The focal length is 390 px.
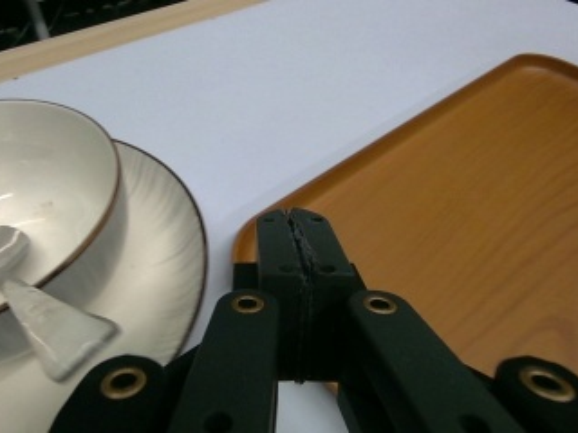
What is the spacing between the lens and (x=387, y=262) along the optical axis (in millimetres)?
216

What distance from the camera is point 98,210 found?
17.3 cm

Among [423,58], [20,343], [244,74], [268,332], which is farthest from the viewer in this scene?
[423,58]

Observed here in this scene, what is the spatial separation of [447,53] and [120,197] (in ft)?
1.208

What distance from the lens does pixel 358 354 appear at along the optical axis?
0.228 feet

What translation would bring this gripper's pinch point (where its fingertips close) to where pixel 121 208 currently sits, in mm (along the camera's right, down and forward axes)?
(-62, -9, 27)

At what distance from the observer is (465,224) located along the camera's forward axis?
0.241 m

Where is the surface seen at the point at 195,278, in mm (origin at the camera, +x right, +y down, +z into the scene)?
(-41, 27, 168)

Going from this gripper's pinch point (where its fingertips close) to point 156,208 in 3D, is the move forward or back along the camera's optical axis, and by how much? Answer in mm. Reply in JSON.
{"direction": "forward", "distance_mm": 90}

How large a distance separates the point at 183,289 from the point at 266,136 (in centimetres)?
14.4

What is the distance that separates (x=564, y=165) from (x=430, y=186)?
107mm

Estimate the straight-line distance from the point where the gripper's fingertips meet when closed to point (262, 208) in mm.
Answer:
124

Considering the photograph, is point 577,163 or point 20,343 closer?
point 20,343

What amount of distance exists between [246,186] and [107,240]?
12.5cm

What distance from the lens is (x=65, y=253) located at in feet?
0.577

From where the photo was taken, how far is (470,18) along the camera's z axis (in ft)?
1.497

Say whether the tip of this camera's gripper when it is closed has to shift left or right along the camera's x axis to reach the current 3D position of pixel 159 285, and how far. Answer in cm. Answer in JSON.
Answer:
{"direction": "left", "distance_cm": 6.2}

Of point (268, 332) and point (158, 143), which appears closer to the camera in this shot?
point (268, 332)

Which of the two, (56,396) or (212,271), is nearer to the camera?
(56,396)

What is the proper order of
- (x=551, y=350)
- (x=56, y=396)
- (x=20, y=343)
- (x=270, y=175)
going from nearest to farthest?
1. (x=20, y=343)
2. (x=56, y=396)
3. (x=551, y=350)
4. (x=270, y=175)

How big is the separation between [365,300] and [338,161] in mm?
204

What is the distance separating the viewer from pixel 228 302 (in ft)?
0.240

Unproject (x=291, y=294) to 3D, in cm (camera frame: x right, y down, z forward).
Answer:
(0.0, 1.6, 8.1)

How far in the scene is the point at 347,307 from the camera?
0.075 meters

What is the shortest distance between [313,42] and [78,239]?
0.979 feet

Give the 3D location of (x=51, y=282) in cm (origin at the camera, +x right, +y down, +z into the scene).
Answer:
(-7.0, 2.0, 11.0)

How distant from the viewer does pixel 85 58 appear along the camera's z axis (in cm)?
32.0
